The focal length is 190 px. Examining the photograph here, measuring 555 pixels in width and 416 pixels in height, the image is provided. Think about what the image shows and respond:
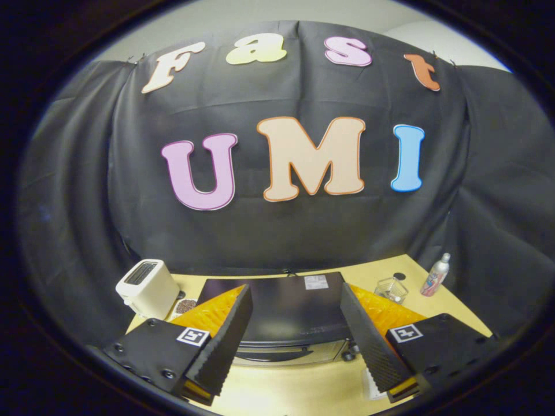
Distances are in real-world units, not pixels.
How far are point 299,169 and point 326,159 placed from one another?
0.10m

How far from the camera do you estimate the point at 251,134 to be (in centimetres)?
57.2

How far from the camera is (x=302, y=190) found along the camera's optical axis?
0.63m

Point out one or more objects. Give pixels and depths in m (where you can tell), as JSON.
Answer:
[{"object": "small clear glass jar", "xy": [391, 289]}, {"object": "pale yellow wooden table", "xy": [295, 390]}, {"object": "silver spray bottle", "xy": [436, 275], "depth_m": 0.394}, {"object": "black toaster oven", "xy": [287, 315], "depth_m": 0.294}]

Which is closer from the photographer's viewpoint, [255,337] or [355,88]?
[255,337]

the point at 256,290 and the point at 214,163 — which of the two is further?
the point at 214,163

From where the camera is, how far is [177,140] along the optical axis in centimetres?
58.6

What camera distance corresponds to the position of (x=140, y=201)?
66.1 cm

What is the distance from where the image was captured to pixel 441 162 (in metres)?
0.57

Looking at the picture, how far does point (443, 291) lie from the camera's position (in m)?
0.41

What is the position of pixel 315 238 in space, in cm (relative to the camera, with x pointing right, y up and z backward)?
(14.3, -13.3, -69.2)

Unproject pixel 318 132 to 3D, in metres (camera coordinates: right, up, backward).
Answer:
(0.125, 0.284, -0.558)

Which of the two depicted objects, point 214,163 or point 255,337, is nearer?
point 255,337

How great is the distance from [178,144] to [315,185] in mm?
526

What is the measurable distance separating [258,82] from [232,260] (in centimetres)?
78.1

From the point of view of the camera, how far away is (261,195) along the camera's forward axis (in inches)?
25.16

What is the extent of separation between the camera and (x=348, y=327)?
0.24 metres

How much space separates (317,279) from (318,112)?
570mm
